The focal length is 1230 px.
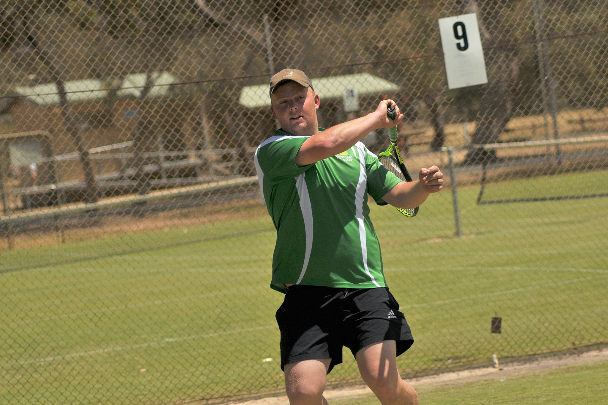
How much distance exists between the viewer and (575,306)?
44.5 ft

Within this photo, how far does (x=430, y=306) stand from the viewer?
49.2 ft

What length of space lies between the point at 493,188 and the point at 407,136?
12.6ft

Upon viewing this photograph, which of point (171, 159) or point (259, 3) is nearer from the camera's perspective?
point (259, 3)

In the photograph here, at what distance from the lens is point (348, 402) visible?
9648mm

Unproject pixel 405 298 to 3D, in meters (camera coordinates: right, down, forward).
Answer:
(1.32, 1.26, 16.12)

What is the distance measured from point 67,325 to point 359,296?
1146cm

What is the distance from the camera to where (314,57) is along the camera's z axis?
26.8 meters

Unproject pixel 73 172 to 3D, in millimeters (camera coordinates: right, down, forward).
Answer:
(-5539, -728, 29625)

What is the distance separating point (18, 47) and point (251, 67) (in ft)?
15.7

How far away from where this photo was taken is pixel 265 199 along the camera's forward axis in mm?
6527

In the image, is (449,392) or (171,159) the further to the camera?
(171,159)

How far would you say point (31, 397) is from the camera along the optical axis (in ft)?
37.1

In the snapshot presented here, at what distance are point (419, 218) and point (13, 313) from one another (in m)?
13.5

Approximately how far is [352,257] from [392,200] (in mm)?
615

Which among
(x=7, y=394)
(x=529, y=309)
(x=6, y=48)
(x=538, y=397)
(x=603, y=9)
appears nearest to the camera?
(x=538, y=397)

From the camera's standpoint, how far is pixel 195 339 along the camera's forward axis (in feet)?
46.8

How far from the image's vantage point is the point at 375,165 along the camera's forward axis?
6617 mm

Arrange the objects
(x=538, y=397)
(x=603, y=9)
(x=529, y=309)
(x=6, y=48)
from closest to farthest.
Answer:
(x=538, y=397) → (x=529, y=309) → (x=6, y=48) → (x=603, y=9)

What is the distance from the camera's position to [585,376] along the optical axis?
937cm

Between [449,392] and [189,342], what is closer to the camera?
[449,392]

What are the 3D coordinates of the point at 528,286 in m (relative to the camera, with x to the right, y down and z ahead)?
(2.88, 1.08, 15.81)

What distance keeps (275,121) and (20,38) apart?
5.41m
